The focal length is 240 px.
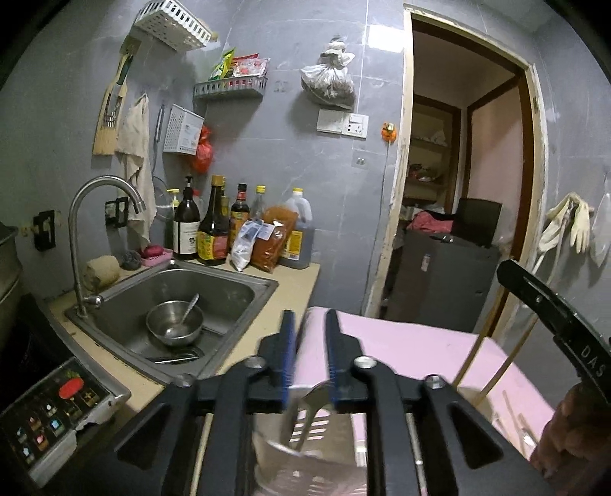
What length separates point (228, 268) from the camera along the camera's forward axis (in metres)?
0.670

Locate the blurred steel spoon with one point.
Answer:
(306, 410)

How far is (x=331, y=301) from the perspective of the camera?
34.10 inches

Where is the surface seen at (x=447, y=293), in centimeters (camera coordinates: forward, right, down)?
(113.9, 79.2, 20.2)

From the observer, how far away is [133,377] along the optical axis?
21.9 centimetres

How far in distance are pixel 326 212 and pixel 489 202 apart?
1.138 meters

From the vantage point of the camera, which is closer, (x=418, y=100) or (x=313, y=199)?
(x=313, y=199)

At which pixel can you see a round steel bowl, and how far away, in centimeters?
(174, 324), 55.7 centimeters

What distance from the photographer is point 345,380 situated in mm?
73

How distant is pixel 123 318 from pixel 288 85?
89.0cm

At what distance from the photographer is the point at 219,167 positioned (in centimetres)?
79.4

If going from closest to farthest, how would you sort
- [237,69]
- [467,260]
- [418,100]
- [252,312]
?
[252,312], [237,69], [467,260], [418,100]

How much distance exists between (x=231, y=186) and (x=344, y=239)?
454mm

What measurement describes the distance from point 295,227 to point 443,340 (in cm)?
51.6

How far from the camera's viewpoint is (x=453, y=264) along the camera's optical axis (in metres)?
1.095

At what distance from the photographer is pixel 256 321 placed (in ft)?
1.402

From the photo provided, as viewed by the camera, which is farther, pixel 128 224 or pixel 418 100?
pixel 418 100

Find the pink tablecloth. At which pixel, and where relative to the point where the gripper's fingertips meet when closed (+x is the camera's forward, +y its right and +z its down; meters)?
(420,351), offset (0.248, 0.214, 0.142)

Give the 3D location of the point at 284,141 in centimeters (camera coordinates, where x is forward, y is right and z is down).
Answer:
(73.9, -7.7, -40.0)

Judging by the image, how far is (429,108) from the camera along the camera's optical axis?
63.85 inches
